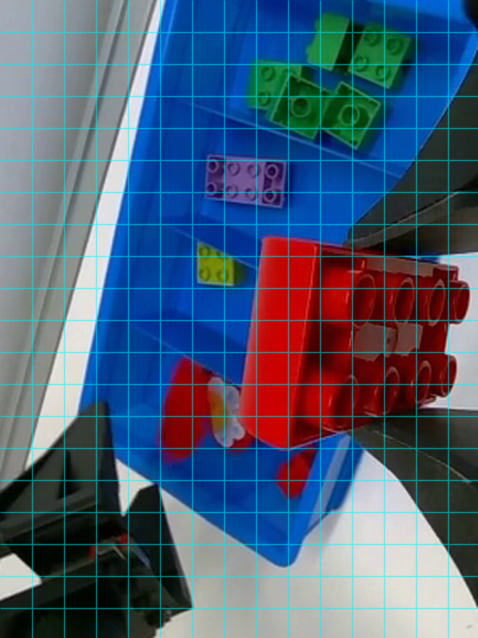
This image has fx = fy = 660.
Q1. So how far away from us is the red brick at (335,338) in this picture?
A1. About 4.2 inches from the camera.

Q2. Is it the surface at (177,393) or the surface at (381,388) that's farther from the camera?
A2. Probably the surface at (177,393).

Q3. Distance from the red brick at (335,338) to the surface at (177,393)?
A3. That's roughly 15.9 inches.

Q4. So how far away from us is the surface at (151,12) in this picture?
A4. Depth: 20.7 inches.

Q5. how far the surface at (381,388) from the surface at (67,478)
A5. I get 9.7 inches.

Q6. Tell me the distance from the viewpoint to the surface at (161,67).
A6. Roughly 16.2 inches.

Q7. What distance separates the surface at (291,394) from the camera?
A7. I'd say 4.0 inches.

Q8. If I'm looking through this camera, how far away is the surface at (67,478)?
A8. Roughly 13.0 inches from the viewpoint.

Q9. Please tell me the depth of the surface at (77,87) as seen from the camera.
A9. It's about 22.7 inches away.

